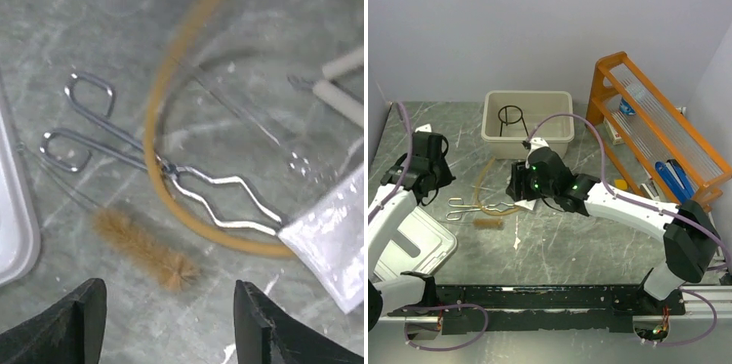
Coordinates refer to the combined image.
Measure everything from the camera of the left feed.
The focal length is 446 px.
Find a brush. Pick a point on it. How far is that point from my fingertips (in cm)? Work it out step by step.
Where the fingertips would meet: at (169, 290), depth ~ 14.9 cm
Brush: at (145, 249), depth ~ 30.9 cm
Forward = object depth - fingertip depth = 30.9 - 14.9 = 16.0 cm
Right of the fingertips ~ -2.3 cm
Down from the fingertips ~ -0.8 cm
Straight-line distance = sqrt(forward**2 + right**2 + down**2) = sqrt(16.0**2 + (-2.3)**2 + (-0.8)**2) = 16.2 cm
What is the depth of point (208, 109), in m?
0.312
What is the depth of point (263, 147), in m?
0.295
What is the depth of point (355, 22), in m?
0.273
